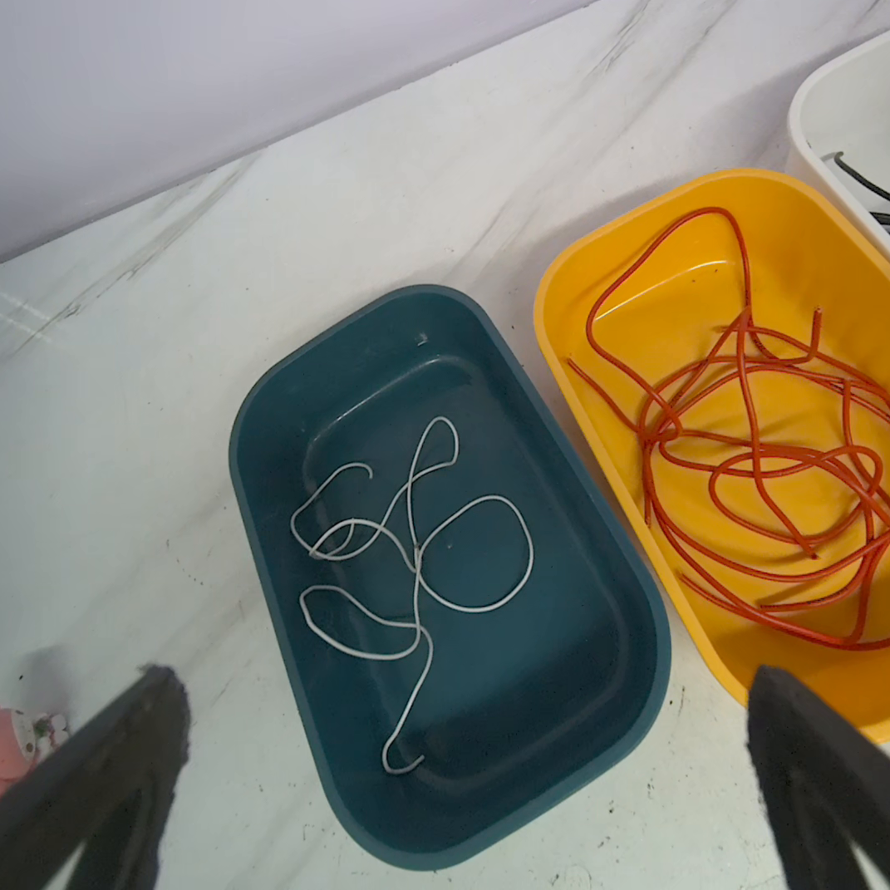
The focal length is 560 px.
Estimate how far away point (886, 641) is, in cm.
26.1
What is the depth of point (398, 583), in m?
0.33
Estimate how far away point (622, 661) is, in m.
0.28
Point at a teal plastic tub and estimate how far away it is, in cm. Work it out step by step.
Position in the image: (539, 700)
Edge pixels: (287, 358), (558, 800)
Apparent span = sqrt((558 - 287)^2 + (800 - 358)^2) = 518 px
Real span: about 24.5 cm
Distance = focal length * real span / apparent span = 560 * 24.5 / 518 = 26.5 cm
